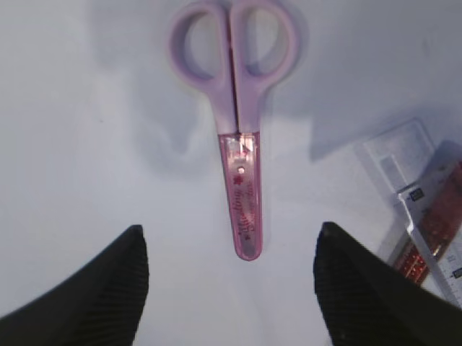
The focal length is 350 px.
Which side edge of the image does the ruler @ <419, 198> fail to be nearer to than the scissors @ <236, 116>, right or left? left
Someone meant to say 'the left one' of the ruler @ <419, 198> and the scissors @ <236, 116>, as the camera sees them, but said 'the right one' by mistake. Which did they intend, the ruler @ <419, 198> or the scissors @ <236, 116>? the scissors
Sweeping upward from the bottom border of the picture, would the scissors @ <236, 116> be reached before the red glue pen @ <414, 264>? no
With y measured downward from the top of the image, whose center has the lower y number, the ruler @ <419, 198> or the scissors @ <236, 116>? the scissors
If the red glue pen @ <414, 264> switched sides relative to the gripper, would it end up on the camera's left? yes
